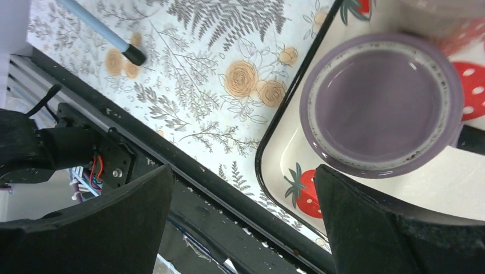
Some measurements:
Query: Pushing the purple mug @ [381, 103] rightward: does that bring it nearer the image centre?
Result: no
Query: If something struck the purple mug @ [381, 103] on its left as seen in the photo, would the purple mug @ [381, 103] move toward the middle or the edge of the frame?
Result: the edge
